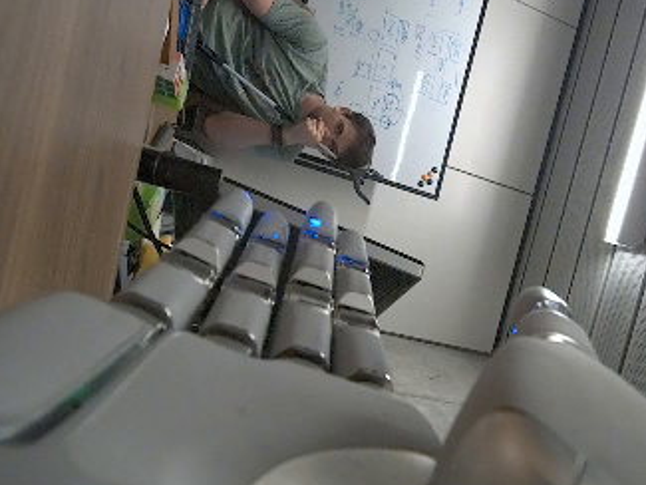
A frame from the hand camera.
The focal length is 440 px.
From the camera's viewpoint, the closer of point <495, 82> and point <645, 52> is point <645, 52>.
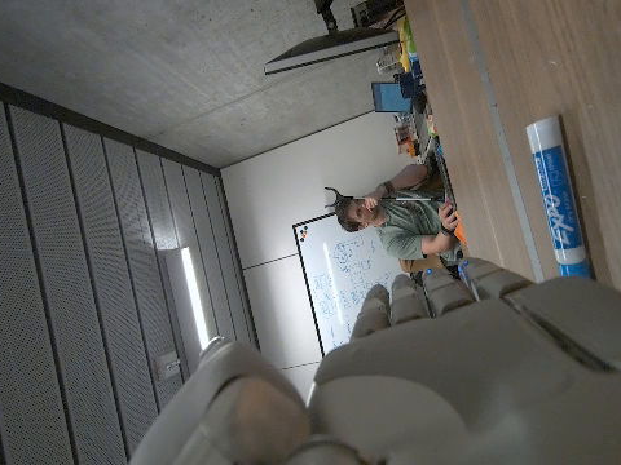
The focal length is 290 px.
From the camera's viewpoint, the closer of point <122, 237> and point <194, 44> is point <194, 44>.
